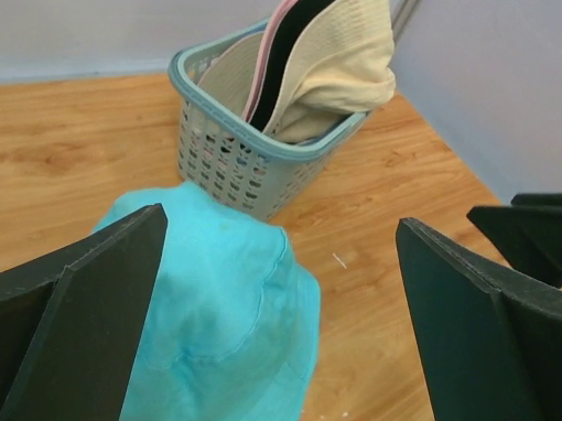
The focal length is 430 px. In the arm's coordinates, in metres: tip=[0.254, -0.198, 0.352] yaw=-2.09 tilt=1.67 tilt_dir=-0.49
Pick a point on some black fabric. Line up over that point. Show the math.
Black fabric: at (309, 7)
Spot straight below the gripper: (213, 360)
Gap right in the picture ≈ 0.041 m
Gap up in the picture ≈ 0.327 m
Picture right, in the arm's axes = (cos(yaw), sin(yaw)) = (cos(-2.09), sin(-2.09)) = (-0.496, -0.868)
Picture up, in the arm's axes = (-sin(yaw), cos(yaw)) = (0.868, -0.496)
Move = gap right × picture right + gap up × picture up = 0.041 × (-0.496, -0.868) + 0.327 × (0.868, -0.496) = (0.264, -0.198) m
Target = tip + move = (0.254, -0.198) + (0.264, -0.198) = (0.518, -0.396) m
Length of the move = √(0.264² + (-0.198)²) = 0.330 m
Lined up already (within 0.02 m)? 0.330 ≥ 0.02, so no
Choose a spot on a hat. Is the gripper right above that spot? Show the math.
Hat: at (337, 76)
Spot straight below the gripper: (213, 360)
Gap right in the picture ≈ 0.102 m
Gap up in the picture ≈ 0.341 m
Picture right, in the arm's axes = (cos(yaw), sin(yaw)) = (cos(-2.09), sin(-2.09)) = (-0.496, -0.868)
Picture up, in the arm's axes = (-sin(yaw), cos(yaw)) = (0.868, -0.496)
Move = gap right × picture right + gap up × picture up = 0.102 × (-0.496, -0.868) + 0.341 × (0.868, -0.496) = (0.245, -0.258) m
Target = tip + move = (0.254, -0.198) + (0.245, -0.258) = (0.499, -0.456) m
Length of the move = √(0.245² + (-0.258)²) = 0.356 m
Lined up (within 0.02 m)? 0.356 ≥ 0.02, so no
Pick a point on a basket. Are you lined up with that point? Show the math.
Basket: at (251, 172)
Spot straight below the gripper: (213, 360)
Gap right in the picture ≈ 0.027 m
Gap up in the picture ≈ 0.241 m
Picture right, in the arm's axes = (cos(yaw), sin(yaw)) = (cos(-2.09), sin(-2.09)) = (-0.496, -0.868)
Picture up, in the arm's axes = (-sin(yaw), cos(yaw)) = (0.868, -0.496)
Move = gap right × picture right + gap up × picture up = 0.027 × (-0.496, -0.868) + 0.241 × (0.868, -0.496) = (0.196, -0.143) m
Target = tip + move = (0.254, -0.198) + (0.196, -0.143) = (0.450, -0.341) m
Length of the move = √(0.196² + (-0.143)²) = 0.243 m
Lined up (within 0.02 m)? 0.243 ≥ 0.02, so no
